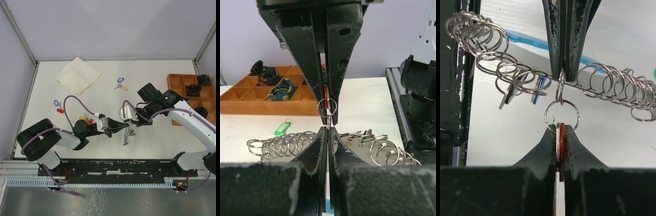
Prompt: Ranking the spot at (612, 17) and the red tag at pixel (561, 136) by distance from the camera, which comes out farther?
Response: the spot at (612, 17)

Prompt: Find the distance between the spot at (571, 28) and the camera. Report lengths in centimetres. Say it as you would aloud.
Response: nine centimetres

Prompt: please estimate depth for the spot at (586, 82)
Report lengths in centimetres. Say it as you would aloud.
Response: thirty centimetres

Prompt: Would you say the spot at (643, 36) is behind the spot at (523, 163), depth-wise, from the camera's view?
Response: yep

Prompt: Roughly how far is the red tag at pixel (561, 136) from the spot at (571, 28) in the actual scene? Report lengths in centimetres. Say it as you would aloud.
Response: six centimetres

